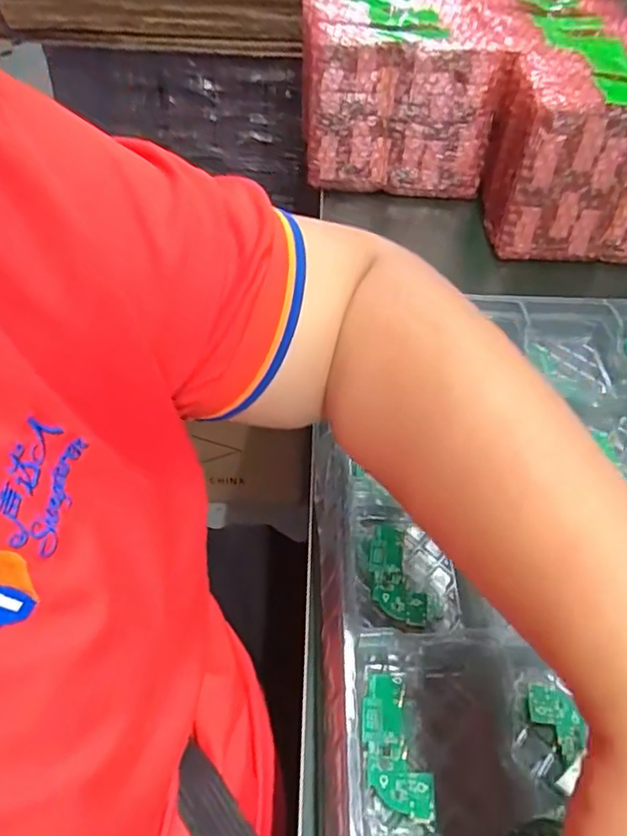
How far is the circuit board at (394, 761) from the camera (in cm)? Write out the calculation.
Edge pixels: (374, 671), (424, 826)
Actual size: about 7.9 cm
Apparent size = sqrt((424 - 374)^2 + (826 - 671)^2) = 163 px
Focal length: about 570 px
Depth = focal length * actual size / apparent size = 570 * 7.9 / 163 = 27.6 cm
